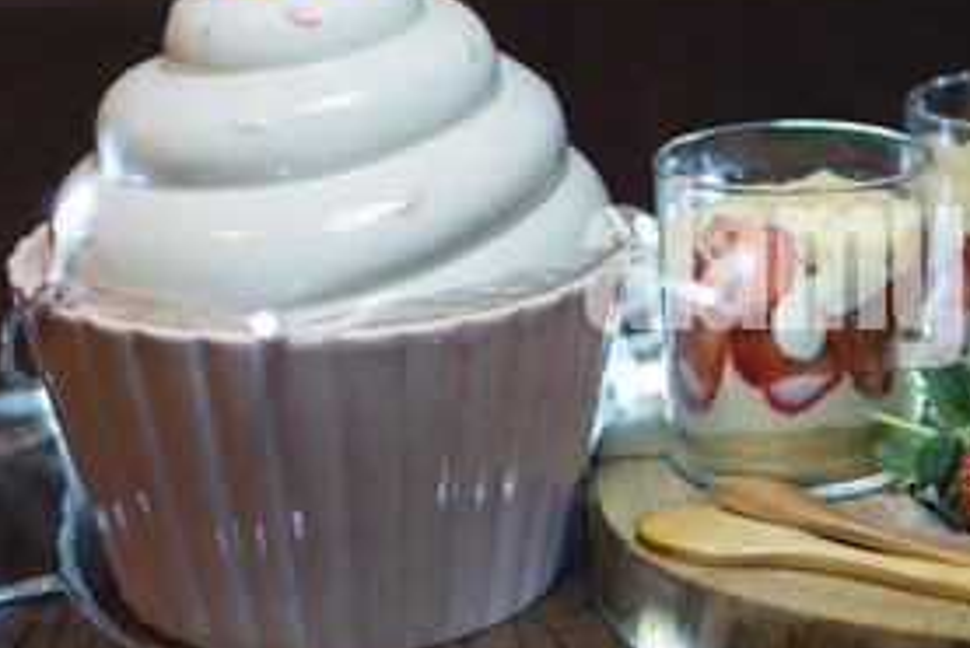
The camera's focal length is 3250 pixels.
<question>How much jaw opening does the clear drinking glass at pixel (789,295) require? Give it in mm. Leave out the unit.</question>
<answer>73</answer>
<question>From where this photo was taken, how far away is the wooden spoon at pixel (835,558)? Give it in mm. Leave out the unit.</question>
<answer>868</answer>
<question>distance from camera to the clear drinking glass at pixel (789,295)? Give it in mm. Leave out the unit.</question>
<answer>906</answer>
